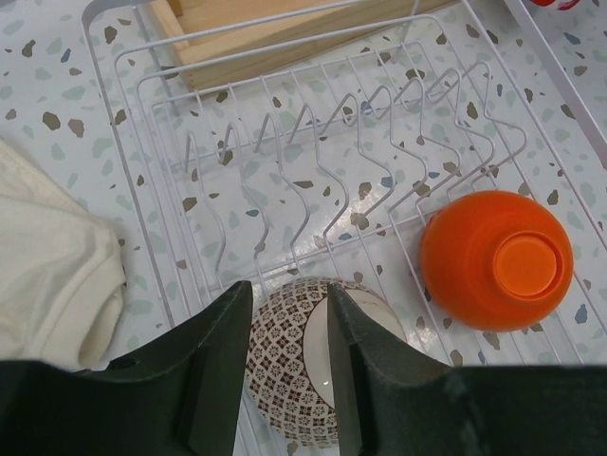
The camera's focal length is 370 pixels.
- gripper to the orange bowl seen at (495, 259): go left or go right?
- Right.
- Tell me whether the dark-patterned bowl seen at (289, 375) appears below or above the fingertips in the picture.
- Below.
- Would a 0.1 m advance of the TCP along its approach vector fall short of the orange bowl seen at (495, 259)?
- No.
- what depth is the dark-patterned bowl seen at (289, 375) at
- 0.209 m.
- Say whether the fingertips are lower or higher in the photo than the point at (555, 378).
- Higher.
